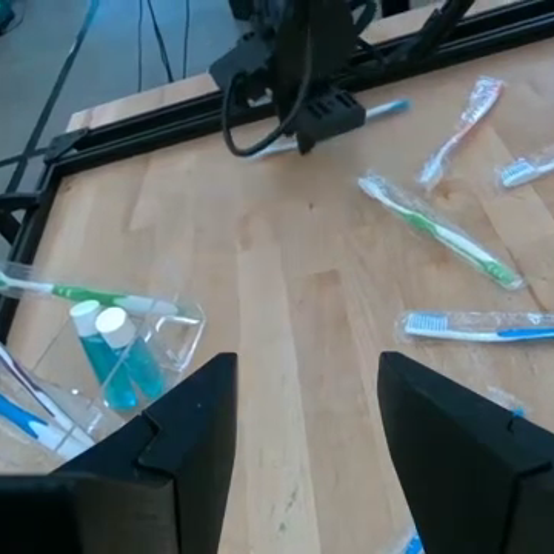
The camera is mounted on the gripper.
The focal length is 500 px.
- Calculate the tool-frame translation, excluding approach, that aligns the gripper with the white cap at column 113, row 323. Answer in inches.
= left 4.6 / down 3.7
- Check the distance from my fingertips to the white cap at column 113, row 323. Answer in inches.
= 10.7
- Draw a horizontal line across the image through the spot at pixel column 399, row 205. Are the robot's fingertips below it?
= yes
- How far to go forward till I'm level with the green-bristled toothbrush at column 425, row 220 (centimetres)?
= 34.3
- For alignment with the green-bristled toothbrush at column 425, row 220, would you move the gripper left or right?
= right
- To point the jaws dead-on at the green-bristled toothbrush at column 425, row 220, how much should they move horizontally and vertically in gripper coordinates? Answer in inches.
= right 5.4 / down 1.8
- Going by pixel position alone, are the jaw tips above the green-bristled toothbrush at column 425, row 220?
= no
